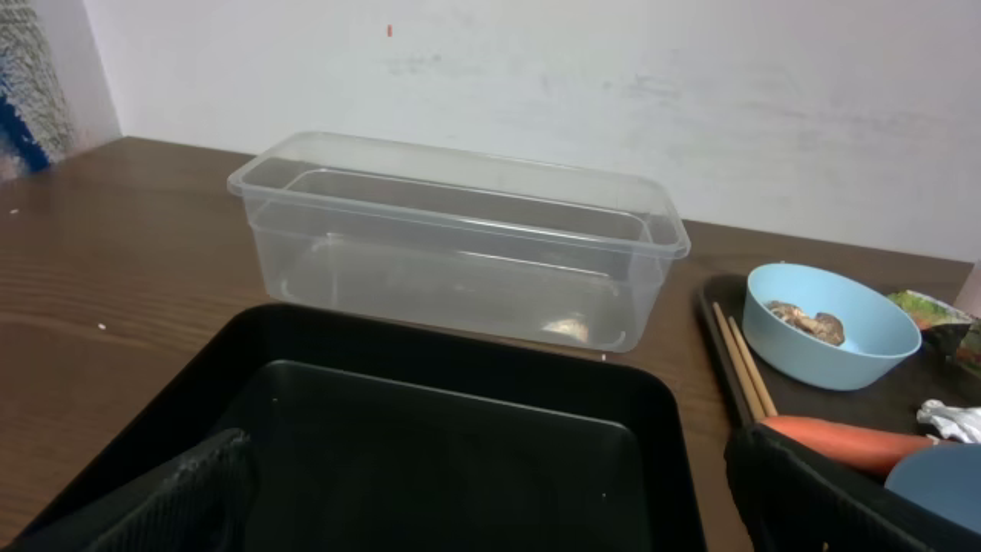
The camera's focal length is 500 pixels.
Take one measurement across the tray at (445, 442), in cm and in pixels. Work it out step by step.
True size ≈ 27.7 cm
Edges: (127, 427), (679, 427)
Apparent size = 679 - 127 = 552 px
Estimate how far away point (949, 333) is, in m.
0.39
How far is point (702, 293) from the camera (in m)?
0.46
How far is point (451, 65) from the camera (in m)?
0.55
